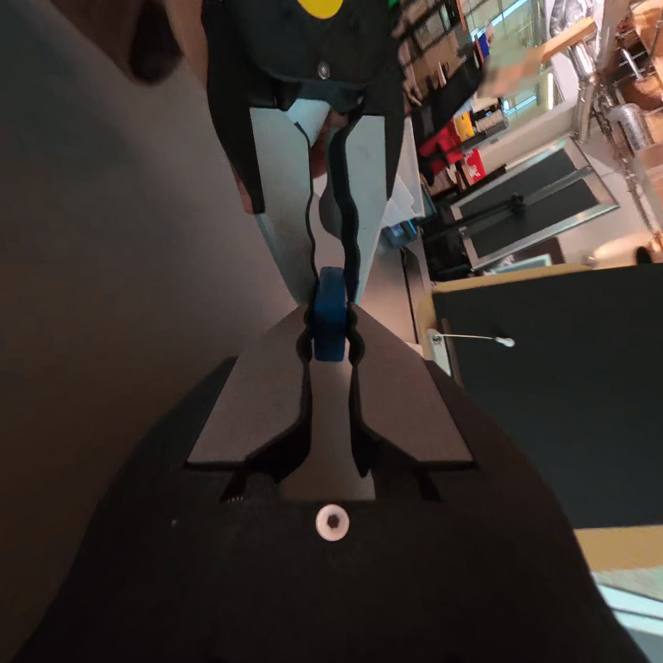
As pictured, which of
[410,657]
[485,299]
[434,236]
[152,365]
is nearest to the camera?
[410,657]

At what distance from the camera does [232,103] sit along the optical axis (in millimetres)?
112

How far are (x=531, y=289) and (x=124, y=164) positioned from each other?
0.430 metres

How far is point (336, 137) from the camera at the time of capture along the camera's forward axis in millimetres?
140

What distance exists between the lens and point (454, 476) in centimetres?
6.2

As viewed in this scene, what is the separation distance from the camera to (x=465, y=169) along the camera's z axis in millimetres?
2437

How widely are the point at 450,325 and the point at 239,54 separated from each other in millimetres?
326

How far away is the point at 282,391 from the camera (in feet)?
0.270

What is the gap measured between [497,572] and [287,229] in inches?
5.36

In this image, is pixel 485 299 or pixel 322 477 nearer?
pixel 322 477

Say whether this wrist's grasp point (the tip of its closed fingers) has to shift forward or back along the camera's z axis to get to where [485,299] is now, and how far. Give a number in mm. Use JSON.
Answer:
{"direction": "forward", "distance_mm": 204}

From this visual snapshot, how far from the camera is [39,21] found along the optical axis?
6.52 inches

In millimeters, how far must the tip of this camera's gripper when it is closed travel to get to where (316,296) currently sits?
22

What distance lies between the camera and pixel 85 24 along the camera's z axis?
166 mm

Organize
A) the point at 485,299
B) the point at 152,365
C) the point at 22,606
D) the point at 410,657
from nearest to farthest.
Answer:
the point at 410,657, the point at 22,606, the point at 152,365, the point at 485,299

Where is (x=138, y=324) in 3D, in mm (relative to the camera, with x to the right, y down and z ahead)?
(-118, -5, 171)

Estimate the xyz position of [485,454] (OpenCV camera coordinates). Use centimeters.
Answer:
(3.6, 2.9, 6.6)

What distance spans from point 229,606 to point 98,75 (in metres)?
0.292

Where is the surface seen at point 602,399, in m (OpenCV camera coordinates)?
(0.313, 0.078, 0.322)

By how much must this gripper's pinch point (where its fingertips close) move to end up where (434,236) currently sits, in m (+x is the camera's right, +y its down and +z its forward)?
(0.312, -0.275, 0.691)

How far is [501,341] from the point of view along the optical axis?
13.11 inches

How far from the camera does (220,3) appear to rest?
10.3 centimetres

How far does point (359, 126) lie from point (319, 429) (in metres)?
0.244

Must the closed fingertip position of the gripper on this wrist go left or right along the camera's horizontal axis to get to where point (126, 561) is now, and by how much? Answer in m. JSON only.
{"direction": "left", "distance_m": 0.035}

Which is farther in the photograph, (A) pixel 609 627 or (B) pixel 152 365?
(B) pixel 152 365

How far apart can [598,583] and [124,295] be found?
53.63 inches

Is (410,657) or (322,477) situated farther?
(322,477)
